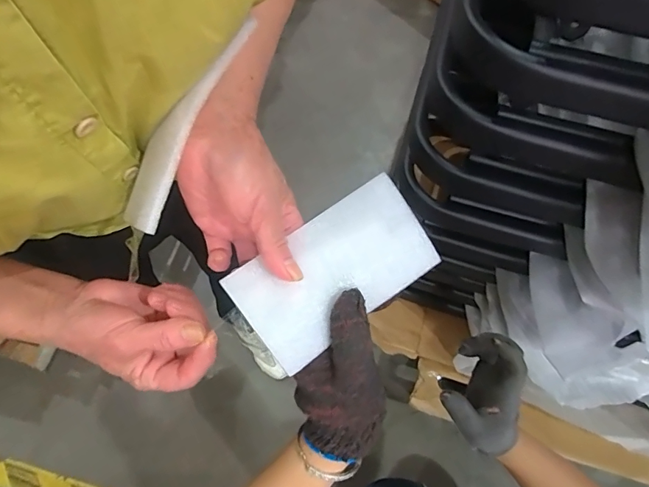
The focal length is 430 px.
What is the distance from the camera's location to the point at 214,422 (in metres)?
0.993

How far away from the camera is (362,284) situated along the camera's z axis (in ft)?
1.003

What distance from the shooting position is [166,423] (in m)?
0.973

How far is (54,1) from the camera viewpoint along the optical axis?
17.6 centimetres

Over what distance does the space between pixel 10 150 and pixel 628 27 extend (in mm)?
398

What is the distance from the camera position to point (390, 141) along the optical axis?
1430mm

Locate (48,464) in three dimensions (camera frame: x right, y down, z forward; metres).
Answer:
(-0.617, 0.495, 0.935)

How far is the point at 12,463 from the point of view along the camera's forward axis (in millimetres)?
932

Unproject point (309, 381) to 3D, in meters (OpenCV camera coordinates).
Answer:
(-0.011, 0.097, 0.294)

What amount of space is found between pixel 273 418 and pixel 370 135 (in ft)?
3.067

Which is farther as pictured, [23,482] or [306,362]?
[23,482]

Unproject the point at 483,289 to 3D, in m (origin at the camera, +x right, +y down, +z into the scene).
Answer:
(0.313, 0.091, 0.839)

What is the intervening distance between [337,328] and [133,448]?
891mm

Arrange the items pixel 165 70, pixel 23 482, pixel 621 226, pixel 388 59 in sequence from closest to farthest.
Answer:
pixel 165 70 → pixel 621 226 → pixel 23 482 → pixel 388 59

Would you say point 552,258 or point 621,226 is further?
point 552,258

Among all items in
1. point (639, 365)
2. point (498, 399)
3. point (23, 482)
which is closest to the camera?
point (498, 399)

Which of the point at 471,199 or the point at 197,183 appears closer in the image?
the point at 197,183

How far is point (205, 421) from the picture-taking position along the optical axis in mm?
990

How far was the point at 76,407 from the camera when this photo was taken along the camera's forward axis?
0.981 m

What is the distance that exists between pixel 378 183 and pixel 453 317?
75.0 cm

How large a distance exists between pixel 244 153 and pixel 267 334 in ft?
0.380

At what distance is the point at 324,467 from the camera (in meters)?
0.314

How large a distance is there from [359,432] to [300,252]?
0.135 m
